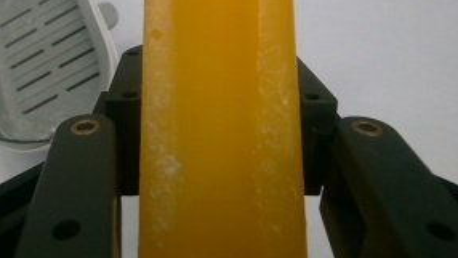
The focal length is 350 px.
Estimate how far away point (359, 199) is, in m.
0.064
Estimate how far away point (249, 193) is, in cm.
7.0
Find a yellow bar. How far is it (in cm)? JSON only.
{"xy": [220, 189], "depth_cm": 7.0}
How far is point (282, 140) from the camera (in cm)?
7.2
